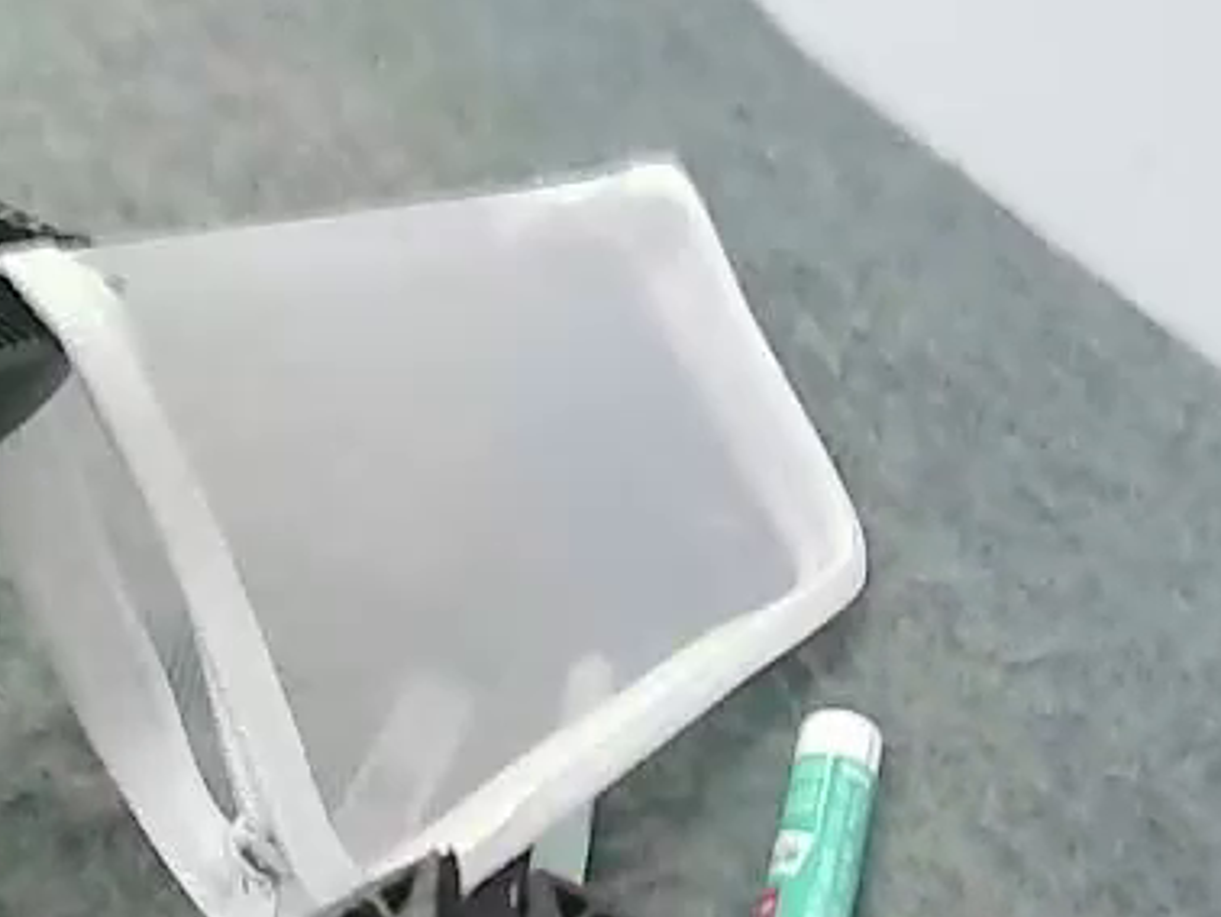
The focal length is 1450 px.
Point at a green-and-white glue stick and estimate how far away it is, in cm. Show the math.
Pixel: (815, 860)
Edge pixels: (771, 869), (857, 885)
Apparent span = √((857 - 771)² + (885 - 869)²) = 87 px
Physical span ≈ 2.0 cm
Depth = focal length · physical span / apparent span = 1450 · 2.0 / 87 = 33.3 cm
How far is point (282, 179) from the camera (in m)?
0.46
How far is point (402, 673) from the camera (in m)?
0.31
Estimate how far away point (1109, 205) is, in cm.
54.1
